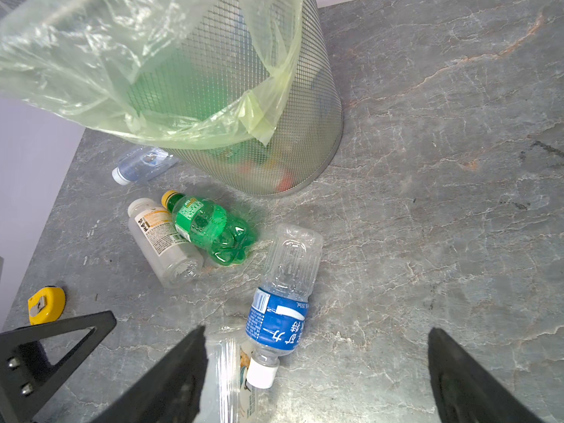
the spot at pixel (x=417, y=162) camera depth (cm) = 30.8
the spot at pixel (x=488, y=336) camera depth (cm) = 23.7
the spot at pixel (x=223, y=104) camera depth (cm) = 19.2
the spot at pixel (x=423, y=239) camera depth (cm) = 28.4
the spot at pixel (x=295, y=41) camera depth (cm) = 19.0
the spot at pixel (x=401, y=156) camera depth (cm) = 32.0
